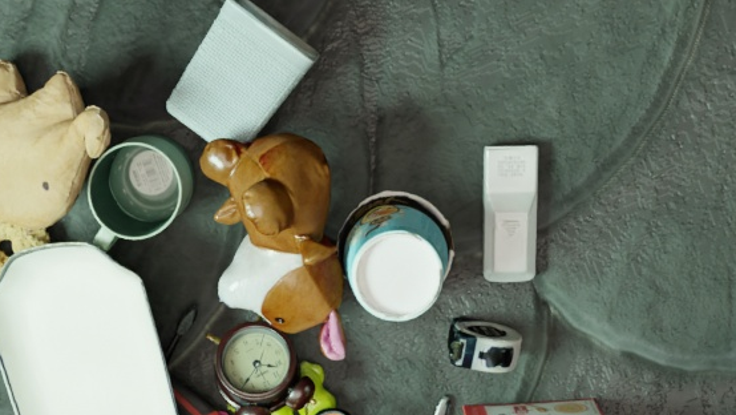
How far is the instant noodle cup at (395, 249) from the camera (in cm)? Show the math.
Opposite edges: (398, 191), (398, 322)
Physical span ≈ 11.7 cm
Span in pixels = 322 − 191 = 131 px
Focal length ≈ 1220 px
Depth = focal length × physical span ÷ span in pixels = 1220 × 11.7 ÷ 131 = 109.0 cm
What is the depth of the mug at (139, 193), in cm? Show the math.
Opposite edges: (141, 135), (140, 241)
Physical span ≈ 9.5 cm
Span in pixels = √((141 − 140)² + (241 − 135)²) = 106 px
Depth = focal length × physical span ÷ span in pixels = 1220 × 9.5 ÷ 106 = 109.3 cm
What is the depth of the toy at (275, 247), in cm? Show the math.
Opposite edges: (294, 134), (326, 357)
Physical span ≈ 19.6 cm
Span in pixels = √((326 − 294)² + (357 − 134)²) = 225 px
Depth = focal length × physical span ÷ span in pixels = 1220 × 19.6 ÷ 225 = 106.3 cm
